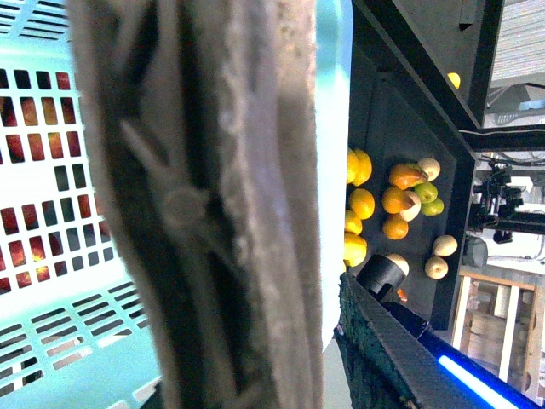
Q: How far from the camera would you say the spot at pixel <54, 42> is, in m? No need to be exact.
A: 0.26 m
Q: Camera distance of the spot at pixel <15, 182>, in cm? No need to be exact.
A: 26 cm
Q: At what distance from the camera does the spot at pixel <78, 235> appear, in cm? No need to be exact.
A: 30 cm
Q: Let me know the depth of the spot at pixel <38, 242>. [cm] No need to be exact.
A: 28 cm
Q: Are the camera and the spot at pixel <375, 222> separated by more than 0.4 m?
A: yes
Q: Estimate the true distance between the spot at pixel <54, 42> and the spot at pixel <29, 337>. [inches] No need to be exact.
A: 9 in
